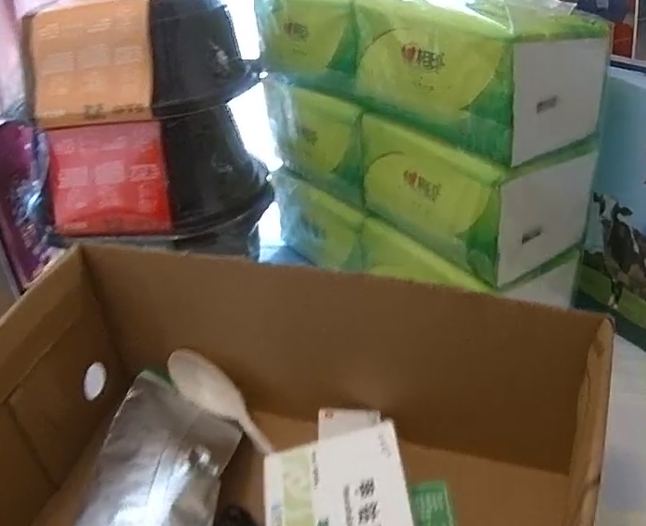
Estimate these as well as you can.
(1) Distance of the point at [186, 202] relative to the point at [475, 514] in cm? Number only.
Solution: 29.9
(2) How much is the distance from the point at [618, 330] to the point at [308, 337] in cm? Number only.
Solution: 24.9
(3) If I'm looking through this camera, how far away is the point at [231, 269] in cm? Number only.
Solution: 39.9
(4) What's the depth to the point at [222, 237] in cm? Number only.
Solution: 52.1
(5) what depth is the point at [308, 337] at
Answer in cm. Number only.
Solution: 40.7
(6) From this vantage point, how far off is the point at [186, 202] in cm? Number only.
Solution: 50.8
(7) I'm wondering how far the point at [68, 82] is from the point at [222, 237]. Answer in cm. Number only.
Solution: 16.7
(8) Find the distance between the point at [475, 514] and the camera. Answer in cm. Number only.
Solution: 38.0
